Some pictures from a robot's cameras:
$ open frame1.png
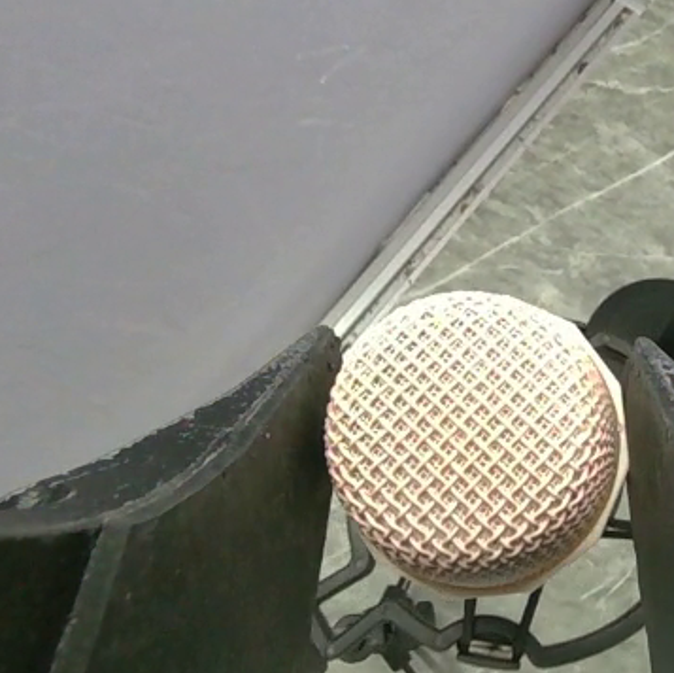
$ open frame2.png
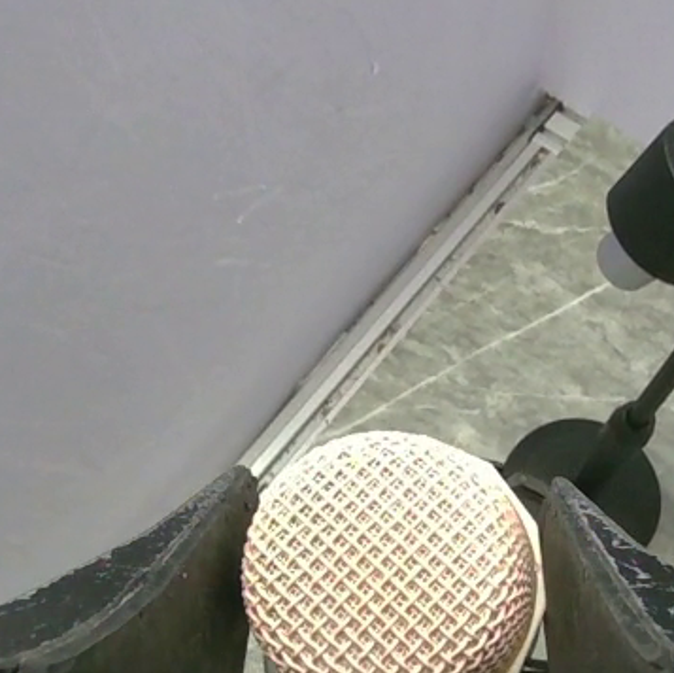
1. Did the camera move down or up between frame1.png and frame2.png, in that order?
up
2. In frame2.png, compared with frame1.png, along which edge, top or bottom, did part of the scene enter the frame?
top
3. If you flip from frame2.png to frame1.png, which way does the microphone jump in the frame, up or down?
up
